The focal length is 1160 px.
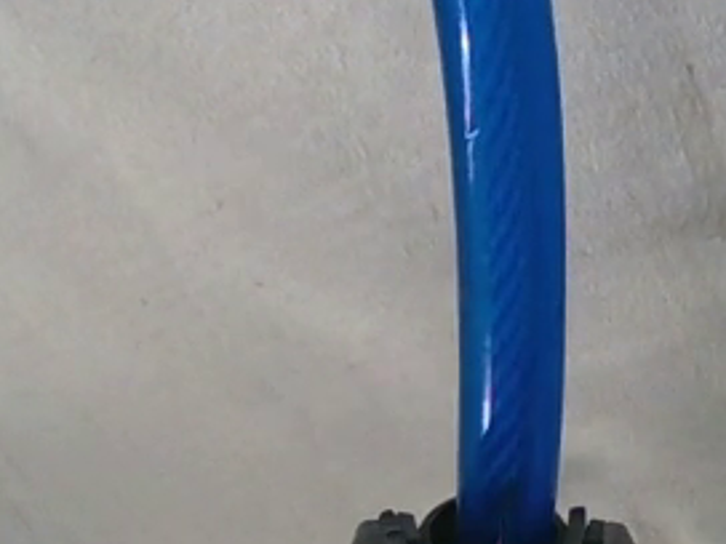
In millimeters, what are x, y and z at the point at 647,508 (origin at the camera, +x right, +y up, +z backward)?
(56, -46, -220)

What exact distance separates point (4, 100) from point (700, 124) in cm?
14.8

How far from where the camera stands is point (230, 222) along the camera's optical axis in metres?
0.231

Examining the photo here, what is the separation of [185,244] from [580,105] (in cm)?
10.4

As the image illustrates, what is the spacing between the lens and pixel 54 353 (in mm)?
309

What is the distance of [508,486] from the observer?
126 mm

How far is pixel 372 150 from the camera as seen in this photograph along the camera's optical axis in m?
0.196

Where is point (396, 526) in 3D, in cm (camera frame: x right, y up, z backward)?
(0.4, -3.0, -13.4)

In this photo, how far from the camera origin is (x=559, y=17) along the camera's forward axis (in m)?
0.159

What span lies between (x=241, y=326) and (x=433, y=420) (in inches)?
1.85

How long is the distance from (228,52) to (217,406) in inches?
4.31

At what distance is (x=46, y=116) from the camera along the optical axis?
0.241m

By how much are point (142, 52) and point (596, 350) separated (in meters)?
0.095

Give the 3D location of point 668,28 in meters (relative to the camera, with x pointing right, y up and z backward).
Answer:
(0.041, 0.032, -0.151)

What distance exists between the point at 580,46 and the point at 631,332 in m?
0.054

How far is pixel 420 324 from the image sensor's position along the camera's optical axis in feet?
0.724

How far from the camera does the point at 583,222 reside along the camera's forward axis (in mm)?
181

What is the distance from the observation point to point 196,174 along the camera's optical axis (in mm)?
227
